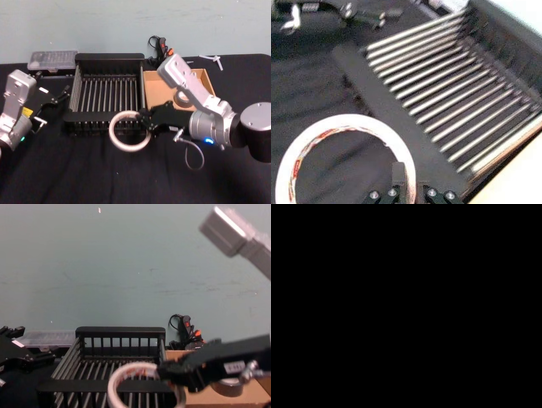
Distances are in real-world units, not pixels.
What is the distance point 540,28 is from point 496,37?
10.8 centimetres

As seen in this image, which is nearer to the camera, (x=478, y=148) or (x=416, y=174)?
(x=416, y=174)

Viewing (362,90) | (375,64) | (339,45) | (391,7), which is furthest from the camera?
(391,7)

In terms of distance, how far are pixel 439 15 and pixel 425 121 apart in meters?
0.251

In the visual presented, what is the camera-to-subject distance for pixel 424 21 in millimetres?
510

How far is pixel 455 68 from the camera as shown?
419mm

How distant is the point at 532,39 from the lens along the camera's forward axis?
36.0 centimetres

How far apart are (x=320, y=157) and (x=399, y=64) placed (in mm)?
184

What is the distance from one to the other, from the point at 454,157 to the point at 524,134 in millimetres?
89

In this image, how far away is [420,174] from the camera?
22.7 cm

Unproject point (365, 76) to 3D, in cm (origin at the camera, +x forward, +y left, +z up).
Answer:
(29.0, 4.6, 2.9)

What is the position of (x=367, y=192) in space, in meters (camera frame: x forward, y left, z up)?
(0.300, 0.045, -0.103)

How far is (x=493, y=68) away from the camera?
425mm

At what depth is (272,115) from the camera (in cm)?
35.1

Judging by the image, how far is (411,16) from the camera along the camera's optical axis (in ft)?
1.703

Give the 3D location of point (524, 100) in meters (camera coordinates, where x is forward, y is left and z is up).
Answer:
(0.391, -0.176, 0.002)

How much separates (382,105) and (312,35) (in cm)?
27.3

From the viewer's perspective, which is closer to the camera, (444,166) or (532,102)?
(444,166)

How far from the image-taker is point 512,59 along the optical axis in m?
0.393

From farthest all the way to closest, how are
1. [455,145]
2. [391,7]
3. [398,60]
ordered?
[391,7]
[398,60]
[455,145]

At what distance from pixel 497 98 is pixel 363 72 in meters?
0.207

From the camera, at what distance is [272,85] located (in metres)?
0.382

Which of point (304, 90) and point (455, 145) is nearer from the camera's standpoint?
point (455, 145)
